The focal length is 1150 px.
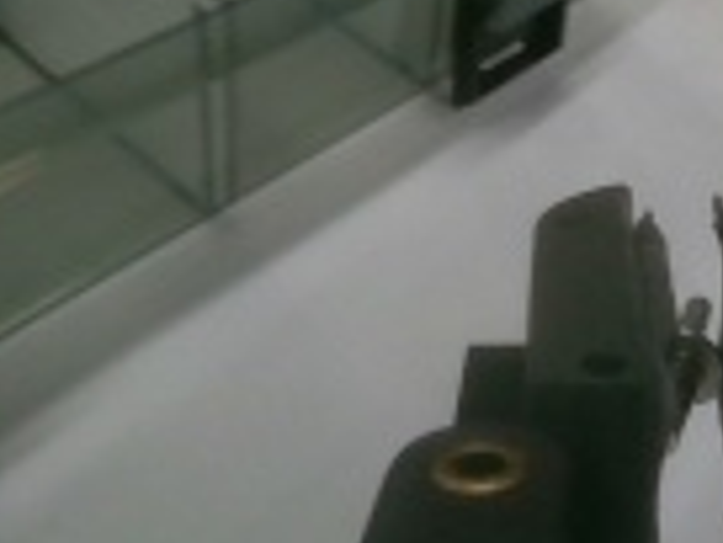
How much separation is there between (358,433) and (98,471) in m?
0.033

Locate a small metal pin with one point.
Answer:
[693, 338]

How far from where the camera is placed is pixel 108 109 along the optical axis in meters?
0.147

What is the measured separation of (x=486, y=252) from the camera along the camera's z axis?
184 mm

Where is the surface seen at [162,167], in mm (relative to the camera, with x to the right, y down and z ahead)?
(-26, -14, 163)

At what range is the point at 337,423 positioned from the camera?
6.39 inches

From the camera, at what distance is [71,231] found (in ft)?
0.522

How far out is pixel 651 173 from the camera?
0.199 m

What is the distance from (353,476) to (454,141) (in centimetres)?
6.8

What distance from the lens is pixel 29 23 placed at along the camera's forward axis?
195 millimetres

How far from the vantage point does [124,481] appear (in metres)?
0.155

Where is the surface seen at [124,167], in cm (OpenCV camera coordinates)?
(-3.0, -1.4, 15.7)

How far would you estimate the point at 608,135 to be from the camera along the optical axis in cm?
20.4
